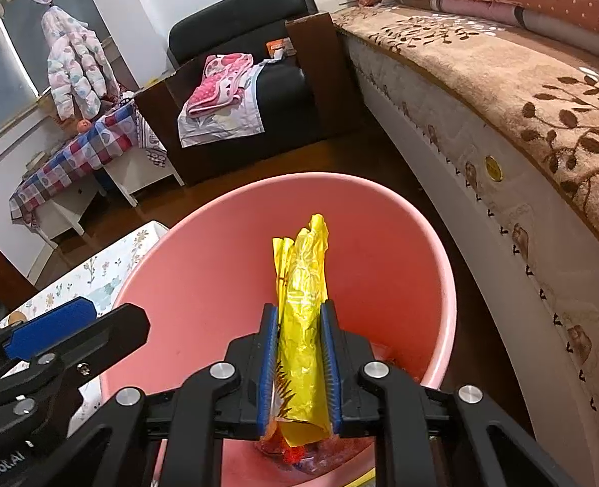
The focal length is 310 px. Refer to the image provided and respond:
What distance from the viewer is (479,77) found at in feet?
1.04

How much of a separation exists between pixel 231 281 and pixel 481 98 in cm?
35.8

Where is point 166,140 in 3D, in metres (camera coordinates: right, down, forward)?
(-0.603, -0.462, 1.263)

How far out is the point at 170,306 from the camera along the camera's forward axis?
233mm

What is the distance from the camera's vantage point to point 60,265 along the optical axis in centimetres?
156.5

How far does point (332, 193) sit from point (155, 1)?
2003 millimetres

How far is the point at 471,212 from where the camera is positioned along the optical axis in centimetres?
48.2

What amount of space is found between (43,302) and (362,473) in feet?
1.42

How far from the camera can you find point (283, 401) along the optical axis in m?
0.10

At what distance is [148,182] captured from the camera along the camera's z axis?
4.946 ft

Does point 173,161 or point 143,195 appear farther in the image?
point 143,195

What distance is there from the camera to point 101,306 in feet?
0.88

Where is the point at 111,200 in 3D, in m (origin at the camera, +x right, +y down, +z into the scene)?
(-1.284, -0.282, 1.828)

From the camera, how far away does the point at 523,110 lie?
242 millimetres

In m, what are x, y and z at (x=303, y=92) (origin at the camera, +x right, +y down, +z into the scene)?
(0.016, -0.598, 1.135)

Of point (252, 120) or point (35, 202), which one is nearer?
point (252, 120)

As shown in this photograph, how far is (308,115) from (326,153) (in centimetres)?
18.1

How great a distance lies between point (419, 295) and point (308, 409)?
10.3 cm

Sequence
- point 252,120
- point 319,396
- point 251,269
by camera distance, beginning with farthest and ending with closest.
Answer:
point 252,120 → point 251,269 → point 319,396

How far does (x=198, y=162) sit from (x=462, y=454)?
146.4 centimetres

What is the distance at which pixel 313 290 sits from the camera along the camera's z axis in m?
0.12

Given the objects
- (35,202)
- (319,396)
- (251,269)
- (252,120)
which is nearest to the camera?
(319,396)
